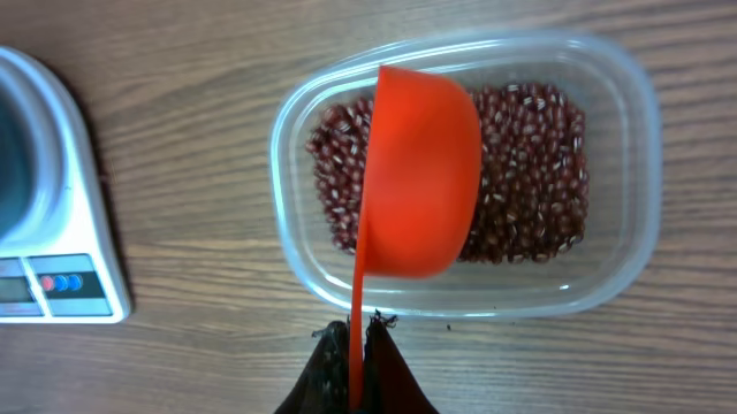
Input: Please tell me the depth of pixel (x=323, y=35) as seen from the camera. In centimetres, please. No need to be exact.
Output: 23 centimetres
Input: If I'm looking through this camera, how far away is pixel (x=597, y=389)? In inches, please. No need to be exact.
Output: 9 inches
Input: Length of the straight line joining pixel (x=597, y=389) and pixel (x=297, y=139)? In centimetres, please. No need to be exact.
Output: 23 centimetres
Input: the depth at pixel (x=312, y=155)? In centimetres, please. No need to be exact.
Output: 19 centimetres
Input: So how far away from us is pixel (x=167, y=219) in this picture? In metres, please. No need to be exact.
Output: 0.28 metres
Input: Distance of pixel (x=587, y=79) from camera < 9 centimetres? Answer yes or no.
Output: no
